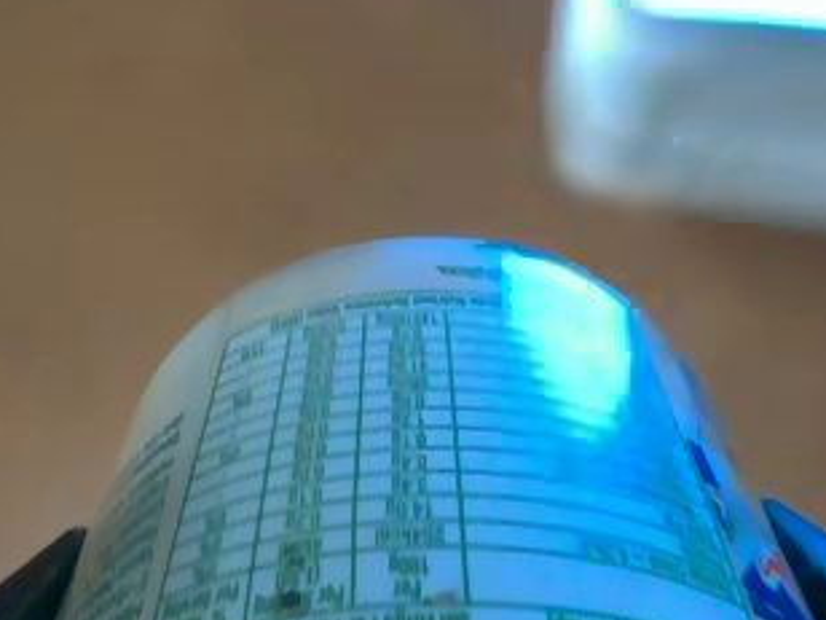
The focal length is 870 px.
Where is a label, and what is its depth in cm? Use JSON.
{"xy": [449, 522], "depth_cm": 6.3}
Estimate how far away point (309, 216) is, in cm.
25.1
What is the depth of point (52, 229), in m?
0.277
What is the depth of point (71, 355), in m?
0.272
